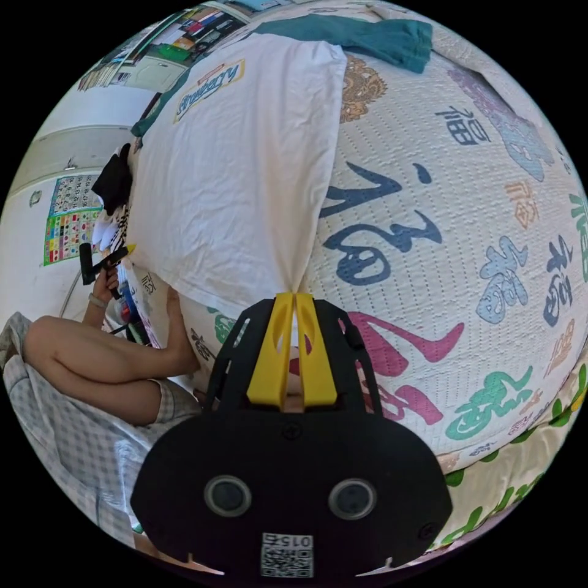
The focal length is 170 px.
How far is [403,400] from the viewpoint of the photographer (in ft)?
0.58

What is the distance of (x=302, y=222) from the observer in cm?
16.8

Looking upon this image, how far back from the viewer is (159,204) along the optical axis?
279mm

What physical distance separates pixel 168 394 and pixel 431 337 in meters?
0.51

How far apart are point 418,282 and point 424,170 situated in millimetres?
108

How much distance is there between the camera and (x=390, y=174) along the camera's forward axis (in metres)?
0.12

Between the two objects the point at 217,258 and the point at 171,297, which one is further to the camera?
the point at 171,297

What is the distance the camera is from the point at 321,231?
16.3 cm

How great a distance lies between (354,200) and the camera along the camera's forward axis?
0.14m

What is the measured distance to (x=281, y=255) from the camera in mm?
189

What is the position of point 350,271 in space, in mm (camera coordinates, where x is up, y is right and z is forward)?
(28, 55, 164)

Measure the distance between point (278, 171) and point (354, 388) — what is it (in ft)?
0.68

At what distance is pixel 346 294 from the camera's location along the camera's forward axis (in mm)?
172

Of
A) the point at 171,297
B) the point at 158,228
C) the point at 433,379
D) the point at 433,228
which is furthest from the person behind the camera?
the point at 171,297

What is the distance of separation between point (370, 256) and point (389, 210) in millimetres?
47

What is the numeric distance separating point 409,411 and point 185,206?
0.48m

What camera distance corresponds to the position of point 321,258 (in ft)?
0.56

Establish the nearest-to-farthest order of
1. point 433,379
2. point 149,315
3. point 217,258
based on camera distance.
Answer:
1. point 433,379
2. point 217,258
3. point 149,315

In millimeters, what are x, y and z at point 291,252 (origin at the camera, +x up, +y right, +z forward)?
(52, -3, 183)

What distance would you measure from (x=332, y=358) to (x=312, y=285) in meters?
0.12

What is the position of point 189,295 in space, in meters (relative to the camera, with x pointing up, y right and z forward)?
(0.009, -0.200, 0.294)

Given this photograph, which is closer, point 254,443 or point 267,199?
point 254,443
